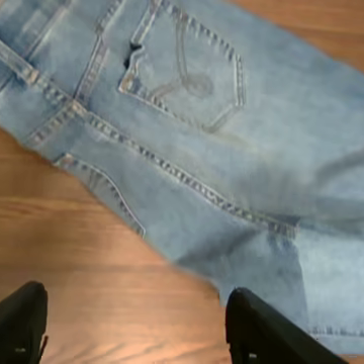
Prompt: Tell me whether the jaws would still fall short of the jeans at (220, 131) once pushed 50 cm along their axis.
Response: No

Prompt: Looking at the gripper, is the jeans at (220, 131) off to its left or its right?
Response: For the jeans at (220, 131), it's right.

